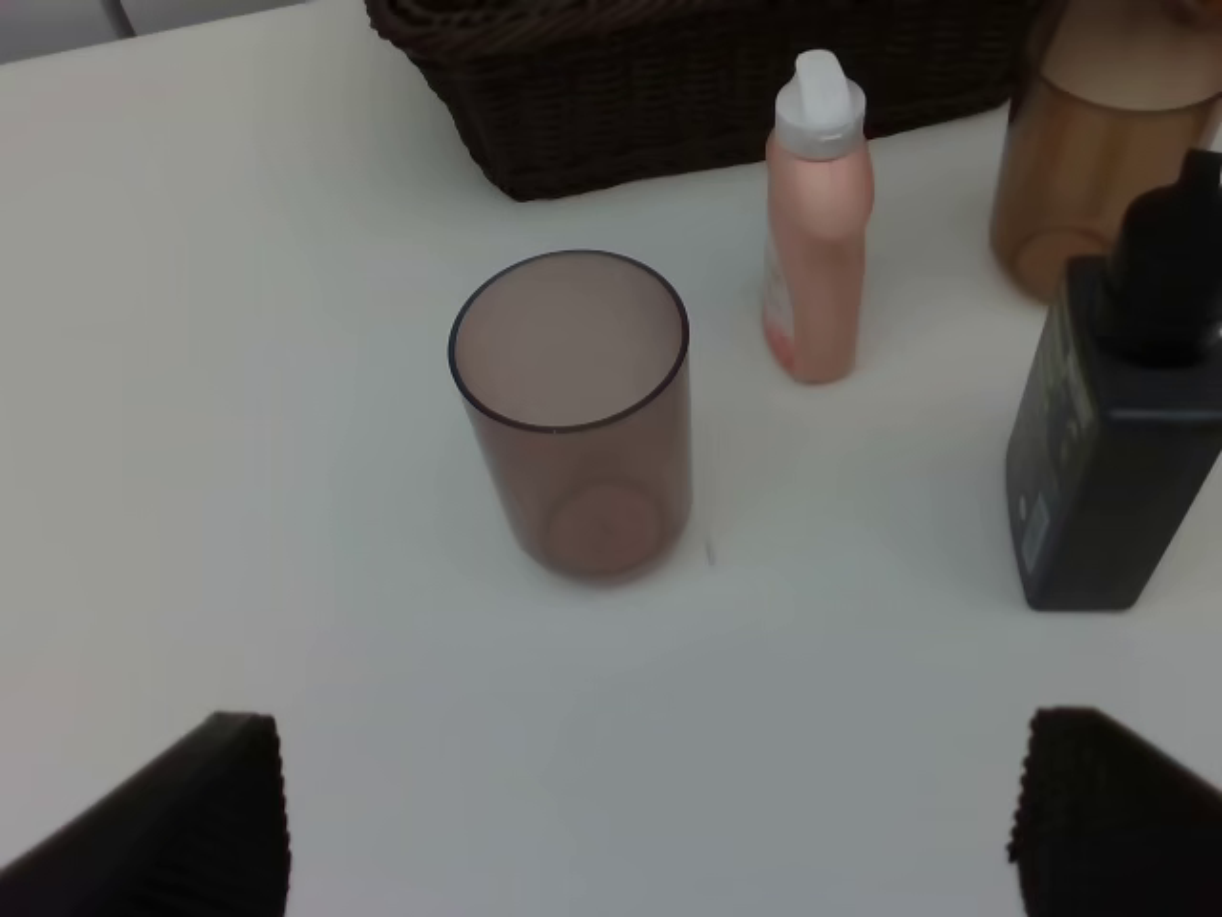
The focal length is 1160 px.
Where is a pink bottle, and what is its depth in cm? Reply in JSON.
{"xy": [820, 230], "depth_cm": 38.4}
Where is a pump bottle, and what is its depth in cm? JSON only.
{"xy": [1127, 440], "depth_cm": 30.6}
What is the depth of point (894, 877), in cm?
34.9
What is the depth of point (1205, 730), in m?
0.370
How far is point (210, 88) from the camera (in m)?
0.577
